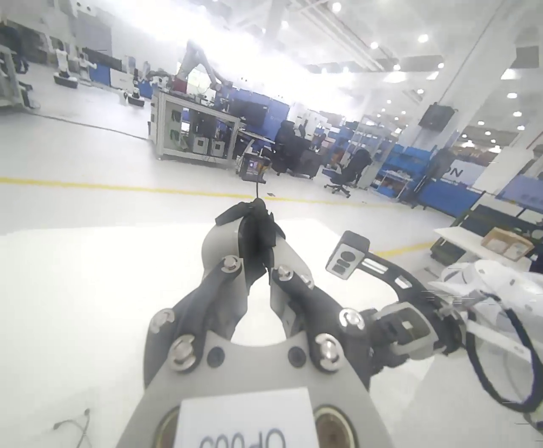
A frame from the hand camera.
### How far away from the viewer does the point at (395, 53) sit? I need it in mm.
That's 5373 mm.

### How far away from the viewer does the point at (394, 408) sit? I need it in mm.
That's 311 mm.

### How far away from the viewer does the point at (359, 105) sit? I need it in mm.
That's 6287 mm.

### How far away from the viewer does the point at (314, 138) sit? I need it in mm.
That's 4473 mm.

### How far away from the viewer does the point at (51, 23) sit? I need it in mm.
That's 4611 mm.

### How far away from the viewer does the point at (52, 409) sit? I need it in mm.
That's 212 mm.

